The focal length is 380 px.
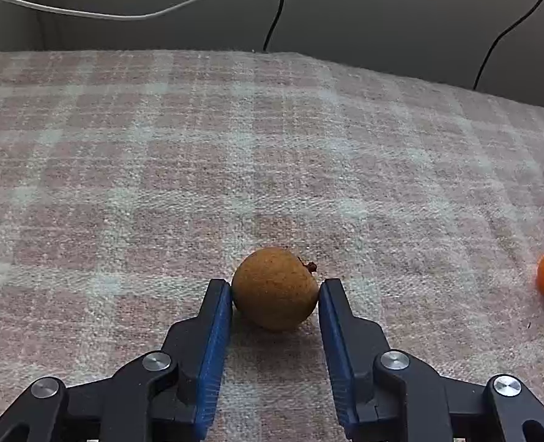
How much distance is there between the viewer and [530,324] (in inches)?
5.51

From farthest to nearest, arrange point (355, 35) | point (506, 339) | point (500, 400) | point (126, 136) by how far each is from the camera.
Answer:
point (355, 35) > point (126, 136) > point (506, 339) > point (500, 400)

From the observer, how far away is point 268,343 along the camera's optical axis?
0.12 metres

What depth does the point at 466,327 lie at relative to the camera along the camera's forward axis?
136 mm

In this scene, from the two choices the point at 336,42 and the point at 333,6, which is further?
the point at 336,42

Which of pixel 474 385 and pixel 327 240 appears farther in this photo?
pixel 327 240

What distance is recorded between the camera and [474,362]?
127mm

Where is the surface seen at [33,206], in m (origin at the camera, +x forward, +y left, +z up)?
(0.136, 0.101, 0.005)

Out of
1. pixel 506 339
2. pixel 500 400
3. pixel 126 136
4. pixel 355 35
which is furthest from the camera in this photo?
pixel 355 35

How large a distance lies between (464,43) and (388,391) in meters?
0.40

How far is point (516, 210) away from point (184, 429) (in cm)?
19.9

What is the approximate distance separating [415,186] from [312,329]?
93mm

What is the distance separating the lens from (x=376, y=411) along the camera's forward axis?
0.229ft

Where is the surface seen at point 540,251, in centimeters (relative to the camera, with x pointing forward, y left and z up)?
(16.7, -14.5, -1.9)

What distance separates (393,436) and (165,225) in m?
0.11

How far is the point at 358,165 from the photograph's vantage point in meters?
0.18

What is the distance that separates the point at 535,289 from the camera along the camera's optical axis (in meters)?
0.15

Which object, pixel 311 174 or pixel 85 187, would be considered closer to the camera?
pixel 85 187

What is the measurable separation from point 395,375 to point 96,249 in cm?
11.2

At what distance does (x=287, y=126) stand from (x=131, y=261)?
0.10m

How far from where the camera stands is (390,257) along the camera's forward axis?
0.15 m

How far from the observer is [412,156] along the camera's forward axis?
191 mm

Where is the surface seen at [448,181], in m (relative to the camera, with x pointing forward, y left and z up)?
(0.185, -0.094, 0.020)
